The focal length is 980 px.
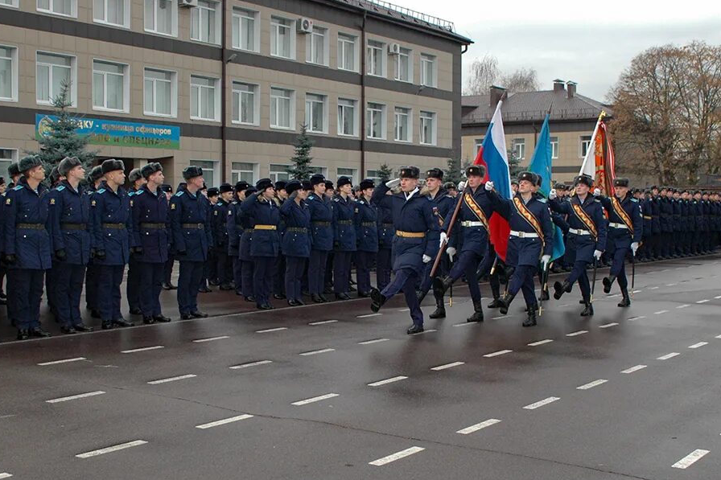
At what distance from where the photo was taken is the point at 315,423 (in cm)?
748

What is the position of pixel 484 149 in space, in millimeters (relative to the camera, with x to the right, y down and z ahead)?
(1985, -1439, 15651)

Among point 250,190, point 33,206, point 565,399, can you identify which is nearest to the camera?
point 565,399

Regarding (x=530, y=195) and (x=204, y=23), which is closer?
(x=530, y=195)

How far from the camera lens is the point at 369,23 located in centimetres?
4353

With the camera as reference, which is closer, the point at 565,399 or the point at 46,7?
the point at 565,399

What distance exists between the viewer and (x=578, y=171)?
237 feet

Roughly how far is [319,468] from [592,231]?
9829 millimetres

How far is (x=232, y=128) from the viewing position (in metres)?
36.9

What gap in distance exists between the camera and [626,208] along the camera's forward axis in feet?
56.3

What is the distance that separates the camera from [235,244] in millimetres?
17071

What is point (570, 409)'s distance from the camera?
8.10 meters

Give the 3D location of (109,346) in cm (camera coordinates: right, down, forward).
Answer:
(-287, 122, 1118)

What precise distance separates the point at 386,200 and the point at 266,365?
915 cm

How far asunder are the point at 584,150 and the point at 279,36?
130ft

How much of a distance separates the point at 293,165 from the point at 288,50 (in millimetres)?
5548

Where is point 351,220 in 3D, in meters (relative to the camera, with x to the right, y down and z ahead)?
(-0.16, -0.34, 17.16)

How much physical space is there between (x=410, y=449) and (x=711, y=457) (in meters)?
2.03

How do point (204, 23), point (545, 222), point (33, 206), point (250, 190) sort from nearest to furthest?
1. point (33, 206)
2. point (545, 222)
3. point (250, 190)
4. point (204, 23)

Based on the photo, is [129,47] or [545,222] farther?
[129,47]

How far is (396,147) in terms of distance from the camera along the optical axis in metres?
45.6

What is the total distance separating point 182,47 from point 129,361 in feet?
85.9

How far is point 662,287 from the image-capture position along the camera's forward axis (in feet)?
65.1
